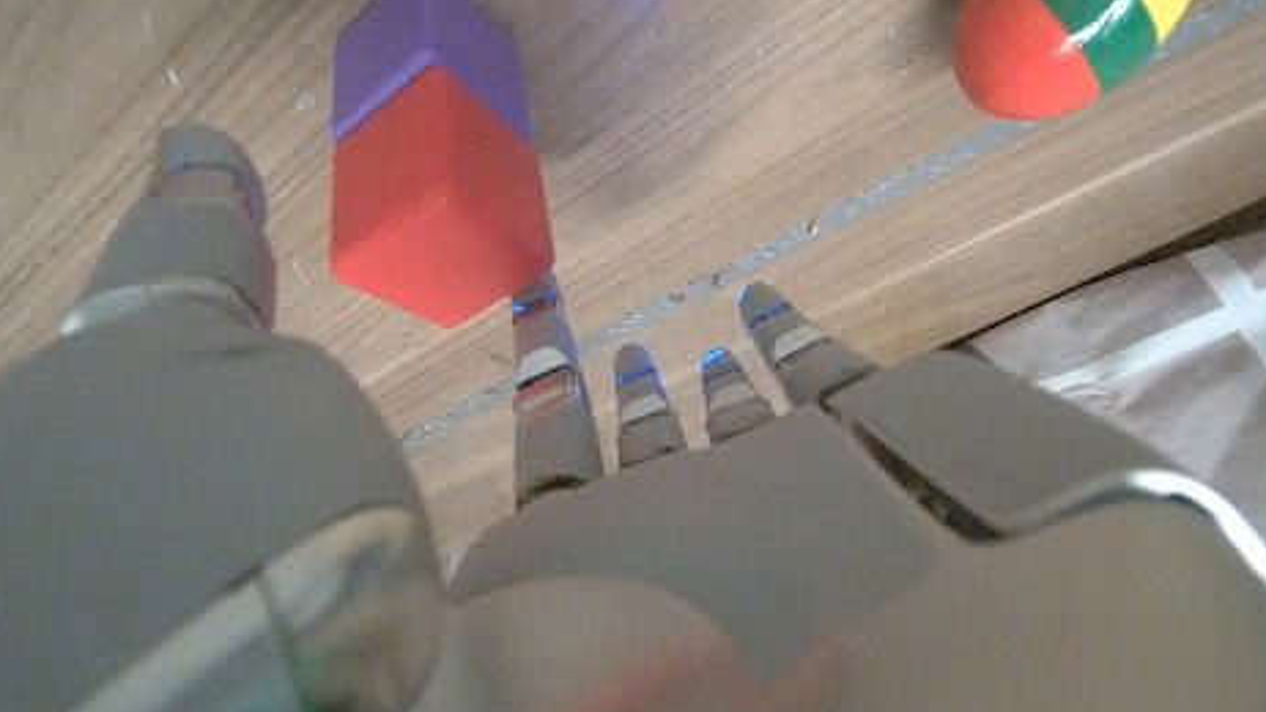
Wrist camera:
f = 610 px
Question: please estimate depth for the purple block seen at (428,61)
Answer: 15.4 cm

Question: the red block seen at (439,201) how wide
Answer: 5.6 cm

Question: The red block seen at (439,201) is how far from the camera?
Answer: 13.6 cm

